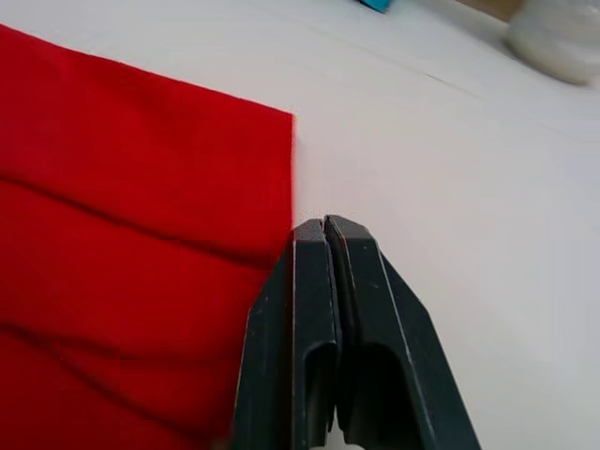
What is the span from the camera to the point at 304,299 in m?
0.062

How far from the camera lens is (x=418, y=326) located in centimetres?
6.1

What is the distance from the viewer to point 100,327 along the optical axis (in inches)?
2.98

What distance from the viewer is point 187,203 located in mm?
101

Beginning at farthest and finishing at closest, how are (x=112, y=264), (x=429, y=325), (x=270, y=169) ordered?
(x=270, y=169) > (x=112, y=264) > (x=429, y=325)

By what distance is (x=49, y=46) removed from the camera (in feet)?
0.444

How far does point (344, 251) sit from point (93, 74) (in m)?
0.119

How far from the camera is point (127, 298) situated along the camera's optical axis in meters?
0.082

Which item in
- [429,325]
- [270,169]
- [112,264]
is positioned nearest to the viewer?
[429,325]

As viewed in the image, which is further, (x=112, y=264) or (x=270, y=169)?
(x=270, y=169)

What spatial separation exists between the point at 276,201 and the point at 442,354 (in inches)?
2.61

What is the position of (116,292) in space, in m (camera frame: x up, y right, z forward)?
(-0.016, -0.041, 0.082)

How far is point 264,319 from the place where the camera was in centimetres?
6.2

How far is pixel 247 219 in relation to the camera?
103 mm

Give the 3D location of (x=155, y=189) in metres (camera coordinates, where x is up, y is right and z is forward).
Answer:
(0.009, -0.040, 0.102)

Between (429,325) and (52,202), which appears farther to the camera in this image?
(52,202)

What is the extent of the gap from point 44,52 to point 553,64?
1.322ft

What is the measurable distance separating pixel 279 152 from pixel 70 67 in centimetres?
8.3

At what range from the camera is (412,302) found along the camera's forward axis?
64 mm

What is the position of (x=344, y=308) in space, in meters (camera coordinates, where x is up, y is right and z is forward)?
(-0.015, 0.008, 0.062)

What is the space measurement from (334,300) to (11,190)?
86mm

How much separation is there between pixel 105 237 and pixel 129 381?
0.036 meters

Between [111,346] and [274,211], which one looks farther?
[274,211]
